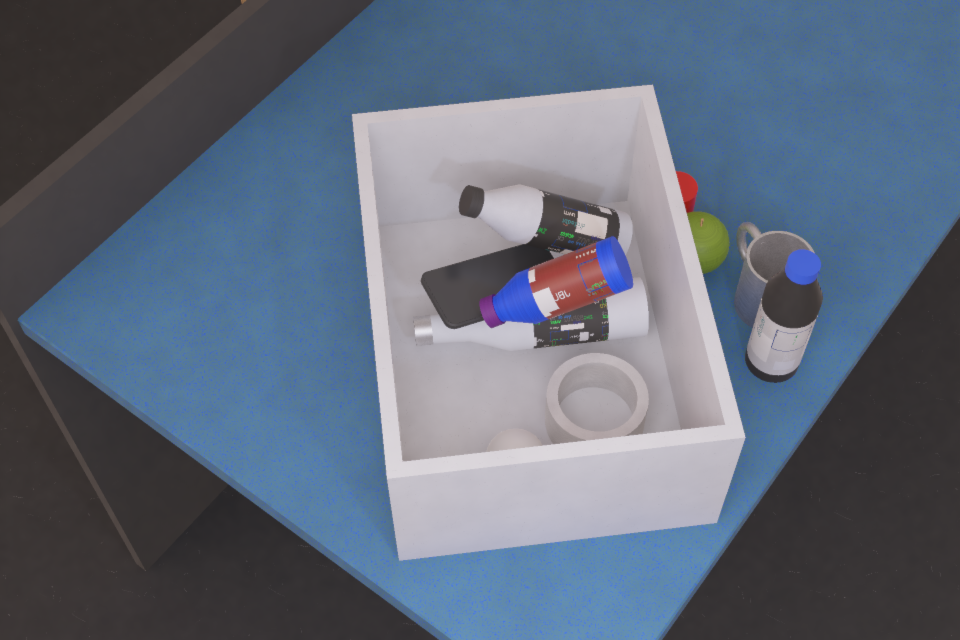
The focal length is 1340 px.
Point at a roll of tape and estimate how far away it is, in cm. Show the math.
Location: (598, 377)
Edges: (546, 401), (647, 390)
Apparent size = √((647 − 546)² + (401 − 390)²) = 102 px
True size ≈ 9.7 cm
Depth = focal length × true size ÷ apparent size = 1340 × 9.7 ÷ 102 = 127.4 cm
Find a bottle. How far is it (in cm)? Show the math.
Location: (560, 285)
Edges: (482, 314), (627, 260)
Apparent size = √((627 − 482)² + (314 − 260)²) = 155 px
True size ≈ 14.5 cm
Depth = focal length × true size ÷ apparent size = 1340 × 14.5 ÷ 155 = 125.4 cm
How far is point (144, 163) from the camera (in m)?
1.435
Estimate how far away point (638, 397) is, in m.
1.279
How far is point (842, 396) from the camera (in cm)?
208.7
